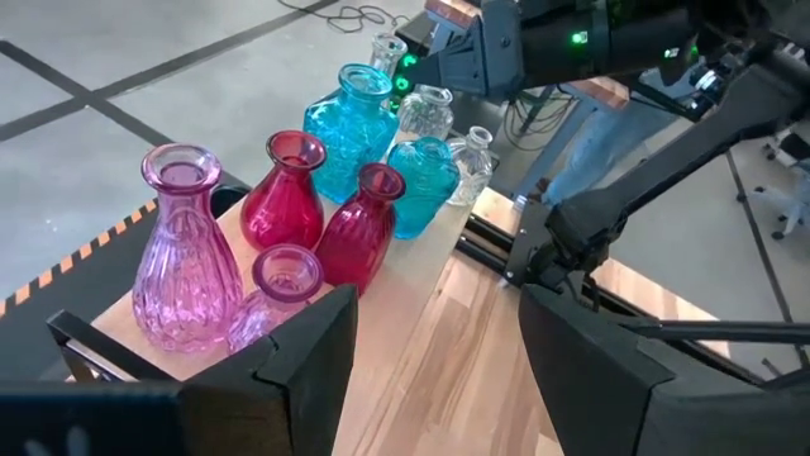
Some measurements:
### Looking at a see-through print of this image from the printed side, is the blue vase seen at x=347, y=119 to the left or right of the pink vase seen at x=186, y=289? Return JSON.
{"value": "right"}

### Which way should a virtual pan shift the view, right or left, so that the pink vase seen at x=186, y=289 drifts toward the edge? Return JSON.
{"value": "right"}

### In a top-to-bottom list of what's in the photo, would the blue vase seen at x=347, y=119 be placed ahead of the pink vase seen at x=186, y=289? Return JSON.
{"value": "yes"}

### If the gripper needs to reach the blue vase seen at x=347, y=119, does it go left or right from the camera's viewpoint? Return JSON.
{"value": "left"}

